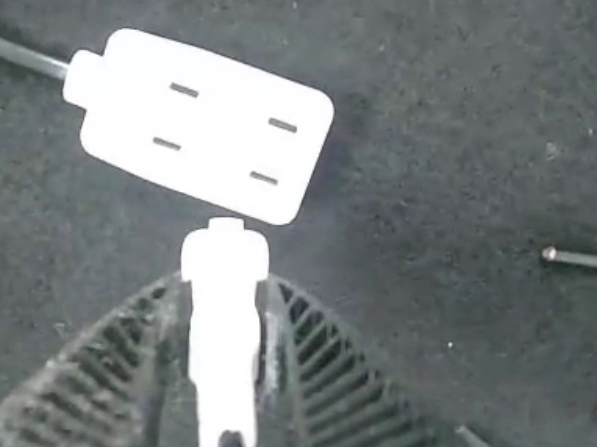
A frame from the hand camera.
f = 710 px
Okay, the spot at pixel 582,50 versus the white two-prong plug at 225,318: which one's closer to the camera?
Answer: white two-prong plug at 225,318
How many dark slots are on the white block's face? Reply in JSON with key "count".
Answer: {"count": 4}
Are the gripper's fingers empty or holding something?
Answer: Holding something
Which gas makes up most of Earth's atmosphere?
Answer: Nitrogen
Depth estimate for the white outlet socket at 205,125, please. Report lengths in cm. Number only.
Answer: 14.9
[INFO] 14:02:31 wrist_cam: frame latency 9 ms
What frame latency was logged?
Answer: 9 ms
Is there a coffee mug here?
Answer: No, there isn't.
